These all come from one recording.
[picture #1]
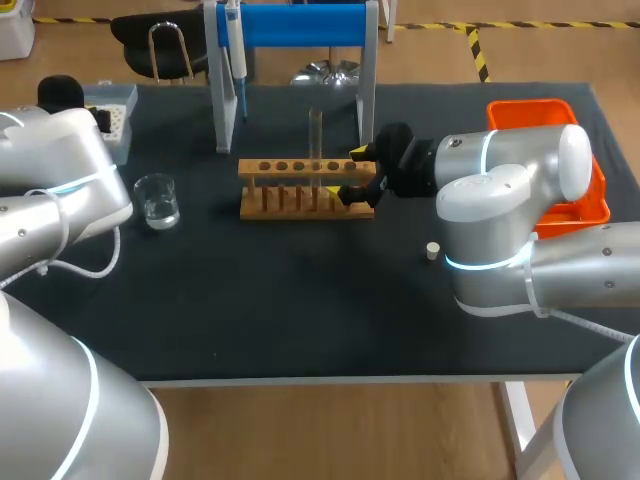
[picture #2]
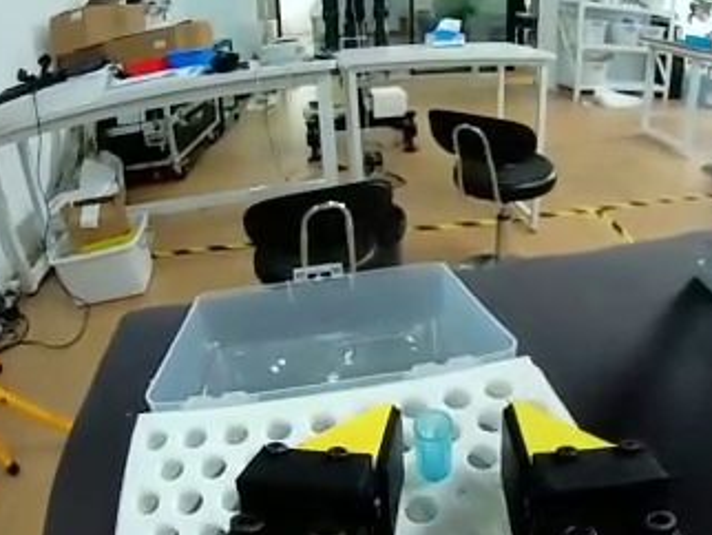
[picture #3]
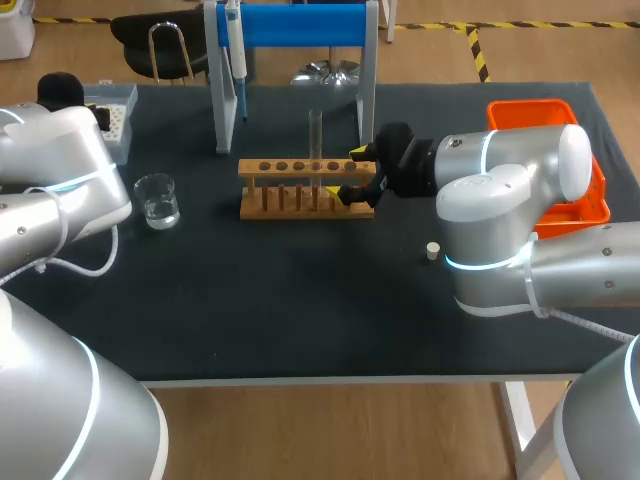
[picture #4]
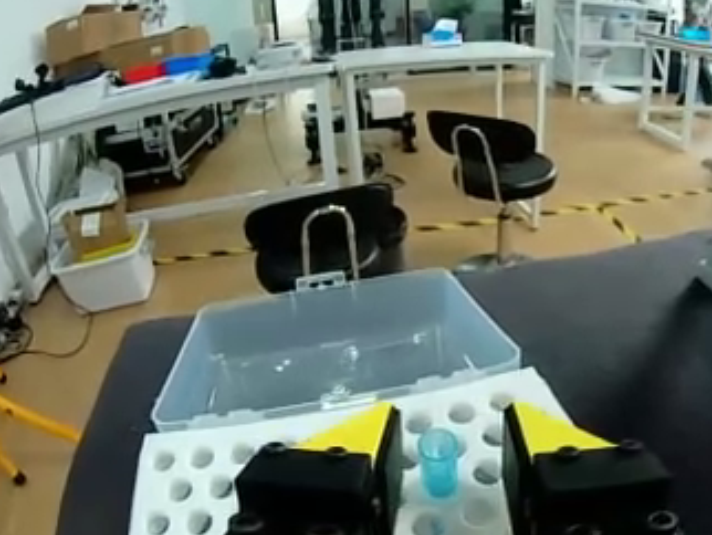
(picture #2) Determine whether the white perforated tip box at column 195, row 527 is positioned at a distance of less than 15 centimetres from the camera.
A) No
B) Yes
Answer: B) Yes
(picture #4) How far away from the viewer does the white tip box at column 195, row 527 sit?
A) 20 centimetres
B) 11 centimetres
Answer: B) 11 centimetres
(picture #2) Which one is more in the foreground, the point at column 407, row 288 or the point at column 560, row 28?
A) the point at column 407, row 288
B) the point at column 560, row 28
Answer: A) the point at column 407, row 288
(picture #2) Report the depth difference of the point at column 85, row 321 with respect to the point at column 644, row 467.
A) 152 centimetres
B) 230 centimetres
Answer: A) 152 centimetres
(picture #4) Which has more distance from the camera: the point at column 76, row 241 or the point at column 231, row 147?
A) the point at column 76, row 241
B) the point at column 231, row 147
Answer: B) the point at column 231, row 147
